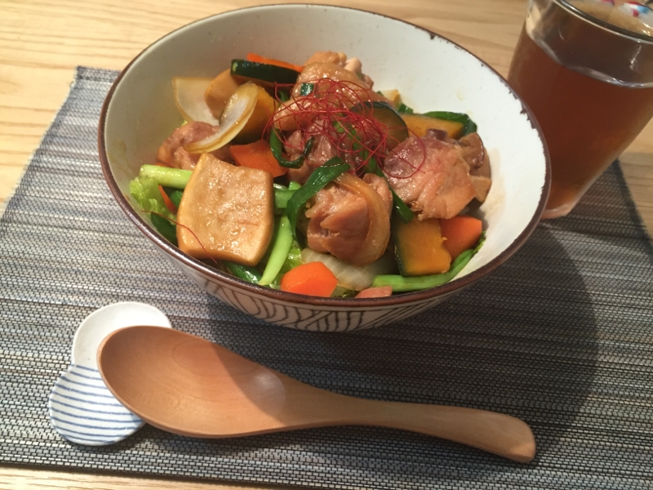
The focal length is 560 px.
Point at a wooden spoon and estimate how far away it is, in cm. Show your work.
Position in the image: (268, 398)
Opposite edges: (98, 365), (532, 443)
Size in pixels = √((532 - 98)² + (443 - 365)²) = 441 px
True size ≈ 17.4 cm
Depth = focal length · true size / size in pixels = 560 · 17.4 / 441 = 22.1 cm
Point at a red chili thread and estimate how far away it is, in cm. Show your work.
Position in the image: (339, 113)
Opposite edges: (276, 95), (424, 158)
Size in pixels = √((424 - 276)² + (158 - 95)²) = 161 px
True size ≈ 7.3 cm
Depth = focal length · true size / size in pixels = 560 · 7.3 / 161 = 25.4 cm
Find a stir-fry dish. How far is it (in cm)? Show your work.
Position in the image: (316, 181)
Opposite edges: (157, 154), (482, 201)
Size in pixels = √((482 - 157)² + (201 - 154)²) = 328 px
True size ≈ 14.2 cm
Depth = focal length · true size / size in pixels = 560 · 14.2 / 328 = 24.2 cm
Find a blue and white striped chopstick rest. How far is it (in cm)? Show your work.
Position in the image: (86, 384)
Opposite edges: (77, 443), (121, 304)
Size in pixels = √((121 - 77)² + (443 - 304)²) = 146 px
True size ≈ 5.8 cm
Depth = focal length · true size / size in pixels = 560 · 5.8 / 146 = 22.2 cm
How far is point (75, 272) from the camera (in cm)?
26.0
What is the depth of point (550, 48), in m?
0.275
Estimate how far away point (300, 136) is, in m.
0.252
